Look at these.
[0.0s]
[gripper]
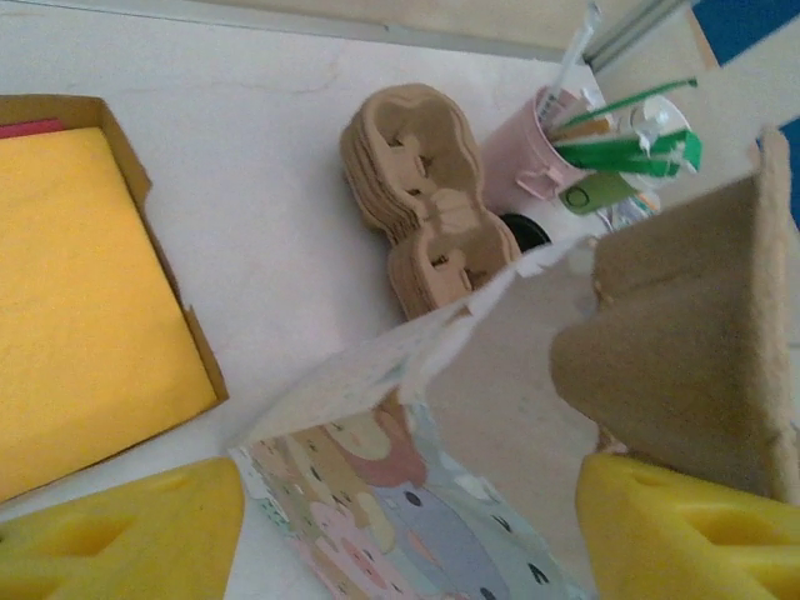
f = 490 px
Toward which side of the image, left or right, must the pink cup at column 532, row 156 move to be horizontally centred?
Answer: left
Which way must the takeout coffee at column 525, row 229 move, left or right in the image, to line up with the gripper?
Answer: left
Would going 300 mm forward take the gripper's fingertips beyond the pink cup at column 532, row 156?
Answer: no
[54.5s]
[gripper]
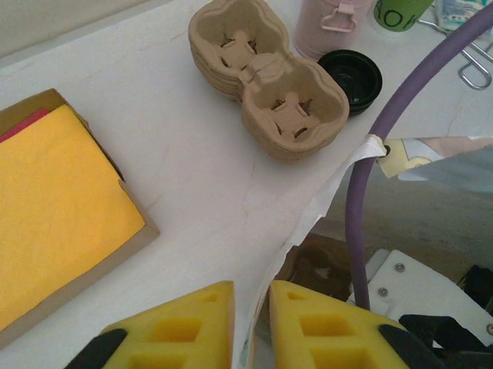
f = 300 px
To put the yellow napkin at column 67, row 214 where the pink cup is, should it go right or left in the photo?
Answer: right
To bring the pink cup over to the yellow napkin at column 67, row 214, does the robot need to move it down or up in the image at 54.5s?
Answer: down
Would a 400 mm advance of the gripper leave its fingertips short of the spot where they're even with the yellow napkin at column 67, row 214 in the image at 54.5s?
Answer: no
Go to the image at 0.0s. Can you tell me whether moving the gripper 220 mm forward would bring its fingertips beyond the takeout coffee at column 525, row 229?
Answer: no
